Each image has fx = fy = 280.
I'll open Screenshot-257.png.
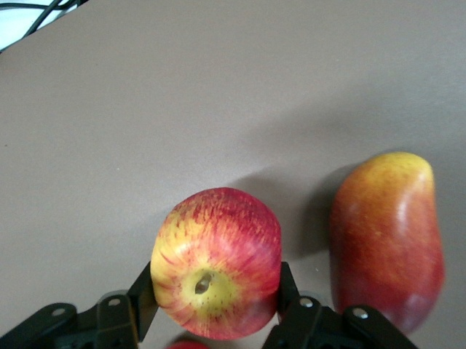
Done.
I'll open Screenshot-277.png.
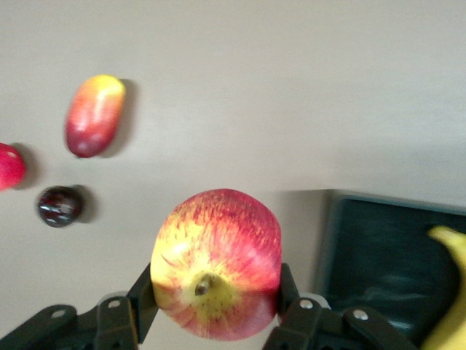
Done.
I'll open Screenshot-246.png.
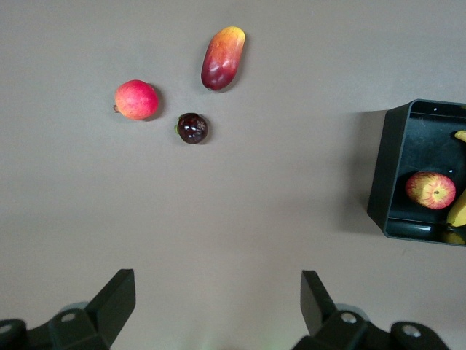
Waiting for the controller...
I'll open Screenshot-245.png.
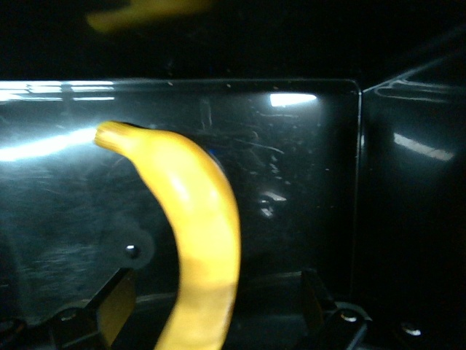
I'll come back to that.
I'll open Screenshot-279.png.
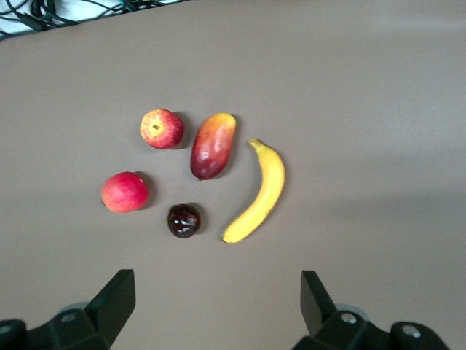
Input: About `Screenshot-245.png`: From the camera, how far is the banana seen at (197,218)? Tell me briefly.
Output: The banana seen at (197,218) sits about 5.6 inches away.
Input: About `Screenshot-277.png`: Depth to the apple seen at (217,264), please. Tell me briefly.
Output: Looks like 4.7 inches.
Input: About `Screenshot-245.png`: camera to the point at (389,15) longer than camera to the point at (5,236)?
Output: No
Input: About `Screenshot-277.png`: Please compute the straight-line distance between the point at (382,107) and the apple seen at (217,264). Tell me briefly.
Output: Best guess: 13.2 inches.
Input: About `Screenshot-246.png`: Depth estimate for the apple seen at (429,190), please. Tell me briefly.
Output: The camera is 20.3 inches from the apple seen at (429,190).
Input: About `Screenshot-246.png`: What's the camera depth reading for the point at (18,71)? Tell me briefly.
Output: Depth: 23.2 inches.
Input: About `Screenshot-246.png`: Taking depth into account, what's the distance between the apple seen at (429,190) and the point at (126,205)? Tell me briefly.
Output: Looks like 24.2 inches.
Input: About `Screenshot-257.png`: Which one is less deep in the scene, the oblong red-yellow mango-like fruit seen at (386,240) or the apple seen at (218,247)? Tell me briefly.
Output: It's the apple.
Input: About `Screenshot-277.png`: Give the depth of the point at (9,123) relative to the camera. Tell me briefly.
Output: 17.4 inches from the camera.
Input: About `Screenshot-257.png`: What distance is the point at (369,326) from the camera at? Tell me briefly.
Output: About 3.9 inches from the camera.
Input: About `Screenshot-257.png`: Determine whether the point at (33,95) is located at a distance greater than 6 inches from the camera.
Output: Yes
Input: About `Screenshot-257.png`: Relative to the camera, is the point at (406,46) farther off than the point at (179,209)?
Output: Yes
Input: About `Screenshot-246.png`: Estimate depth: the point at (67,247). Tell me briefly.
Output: The point at (67,247) sits about 25.9 inches away.
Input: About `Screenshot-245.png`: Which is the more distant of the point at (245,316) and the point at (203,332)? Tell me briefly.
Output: It would be the point at (245,316).
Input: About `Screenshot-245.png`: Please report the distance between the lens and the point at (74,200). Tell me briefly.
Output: I'd estimate 7.0 inches.
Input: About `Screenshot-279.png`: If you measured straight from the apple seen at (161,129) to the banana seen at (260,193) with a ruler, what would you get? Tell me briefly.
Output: My estimate is 7.8 inches.
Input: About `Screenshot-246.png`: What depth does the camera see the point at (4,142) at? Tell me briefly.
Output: The camera is 24.3 inches from the point at (4,142).
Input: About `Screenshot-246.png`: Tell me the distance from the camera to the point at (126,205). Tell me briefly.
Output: It's 24.8 inches away.
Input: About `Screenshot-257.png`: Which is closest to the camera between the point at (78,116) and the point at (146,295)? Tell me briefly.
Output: It looks like the point at (146,295) is nearer.
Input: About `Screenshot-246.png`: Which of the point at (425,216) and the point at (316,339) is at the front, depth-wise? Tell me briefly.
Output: The point at (316,339) is in front.
